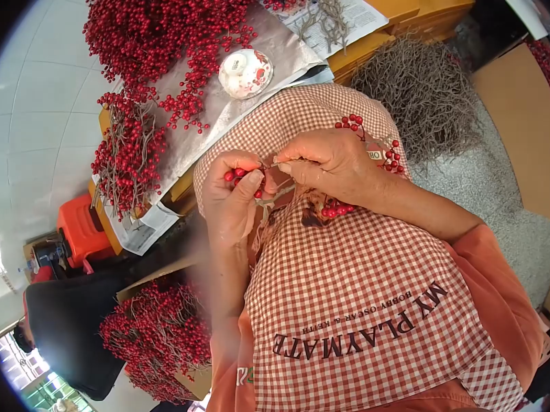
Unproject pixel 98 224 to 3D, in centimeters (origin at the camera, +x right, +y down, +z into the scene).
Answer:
(-101.3, 10.6, 89.1)

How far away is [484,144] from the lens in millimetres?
591

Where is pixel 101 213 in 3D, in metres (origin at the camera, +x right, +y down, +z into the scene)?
(-0.968, 0.041, 0.875)

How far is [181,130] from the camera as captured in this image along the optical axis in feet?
1.485

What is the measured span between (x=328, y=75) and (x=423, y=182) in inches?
23.32

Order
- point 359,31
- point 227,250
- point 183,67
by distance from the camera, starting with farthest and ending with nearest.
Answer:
point 183,67, point 359,31, point 227,250

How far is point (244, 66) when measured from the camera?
0.327 metres

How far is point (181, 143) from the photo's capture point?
0.456 m

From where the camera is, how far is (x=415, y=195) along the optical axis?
0.680 ft

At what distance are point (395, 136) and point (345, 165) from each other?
407 millimetres

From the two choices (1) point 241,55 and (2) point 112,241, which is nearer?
(1) point 241,55

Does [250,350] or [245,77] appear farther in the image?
[245,77]

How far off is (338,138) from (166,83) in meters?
0.523

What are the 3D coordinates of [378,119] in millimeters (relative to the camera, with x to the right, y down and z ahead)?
(263, -225, 464)

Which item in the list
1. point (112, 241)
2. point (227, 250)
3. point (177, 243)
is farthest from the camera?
point (177, 243)

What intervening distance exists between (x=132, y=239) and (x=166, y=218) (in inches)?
10.56

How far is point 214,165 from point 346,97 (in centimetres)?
37.7

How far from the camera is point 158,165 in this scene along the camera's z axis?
49.5cm

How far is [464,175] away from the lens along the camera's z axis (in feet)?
2.166

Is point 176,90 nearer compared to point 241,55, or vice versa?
point 241,55

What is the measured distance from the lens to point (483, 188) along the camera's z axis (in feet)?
2.071

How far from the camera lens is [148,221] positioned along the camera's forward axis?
746 mm

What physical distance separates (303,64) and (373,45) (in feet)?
1.119
